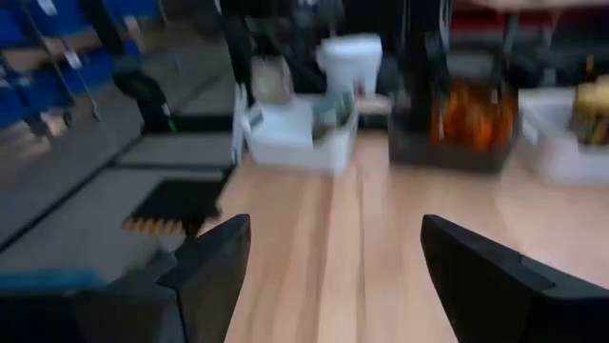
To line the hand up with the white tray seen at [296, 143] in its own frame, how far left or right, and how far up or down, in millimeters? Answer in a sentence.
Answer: The in-plane displacement from the gripper axis to the white tray seen at [296, 143] amounts to 28 millimeters left and 81 millimeters down.
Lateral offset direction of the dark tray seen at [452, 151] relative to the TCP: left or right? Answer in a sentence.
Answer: The lateral correction needed for the dark tray seen at [452, 151] is to the right.
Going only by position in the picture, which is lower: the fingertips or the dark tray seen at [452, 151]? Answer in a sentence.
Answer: In the picture, the fingertips appear lower than the dark tray seen at [452, 151].
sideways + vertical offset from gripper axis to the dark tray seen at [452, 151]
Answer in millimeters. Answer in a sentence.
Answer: The in-plane displacement from the gripper axis to the dark tray seen at [452, 151] amounts to 218 millimeters right and 83 millimeters down.
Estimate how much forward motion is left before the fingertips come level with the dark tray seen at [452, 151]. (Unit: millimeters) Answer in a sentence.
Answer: Counting only the direction the gripper points, the dark tray seen at [452, 151] is ahead of the jaw tips by 369 millimeters.
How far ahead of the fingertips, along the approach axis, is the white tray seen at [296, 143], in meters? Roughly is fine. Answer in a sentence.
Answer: Along the tool axis, the white tray seen at [296, 143] sits beyond the tool tip by 0.41 meters.
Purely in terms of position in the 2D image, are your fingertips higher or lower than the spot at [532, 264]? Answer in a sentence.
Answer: In the 2D image, the fingertips appear higher than the spot at [532, 264].
